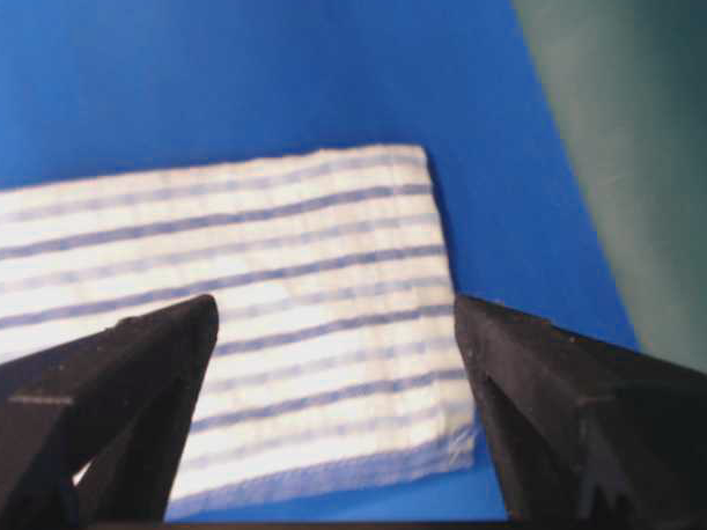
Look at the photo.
towel pixel	[253, 270]
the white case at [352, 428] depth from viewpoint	Not found.
pixel [350, 206] distance from viewpoint	31.8 centimetres.
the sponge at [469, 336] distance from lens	Not in the image.
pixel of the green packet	Green packet not visible.
